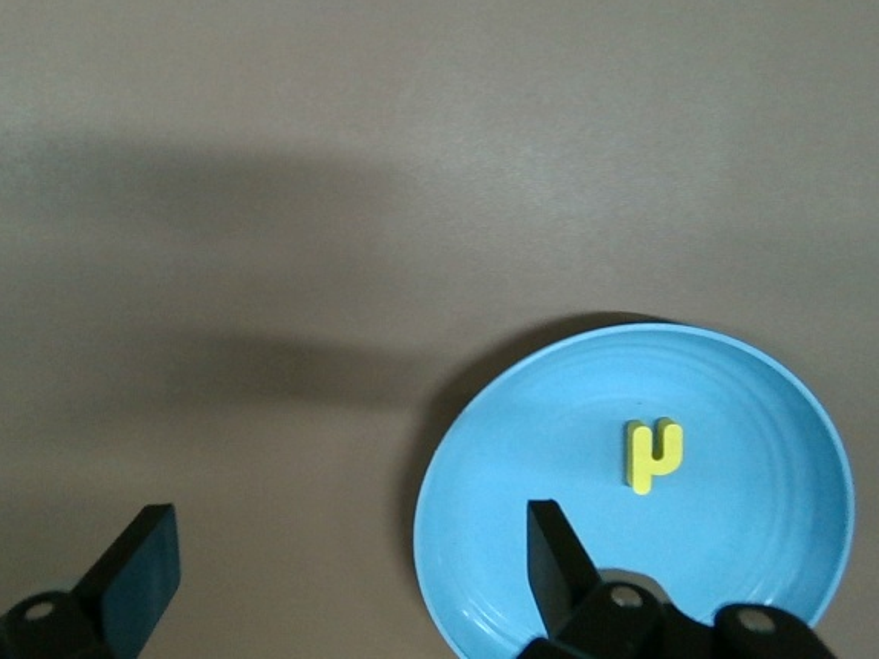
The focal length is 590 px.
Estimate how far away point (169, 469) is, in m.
0.281
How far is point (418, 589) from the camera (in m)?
0.294
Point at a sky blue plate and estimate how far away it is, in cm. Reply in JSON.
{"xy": [748, 524], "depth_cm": 28.2}
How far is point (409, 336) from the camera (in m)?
0.271
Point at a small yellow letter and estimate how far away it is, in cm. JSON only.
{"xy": [650, 459], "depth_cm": 26.9}
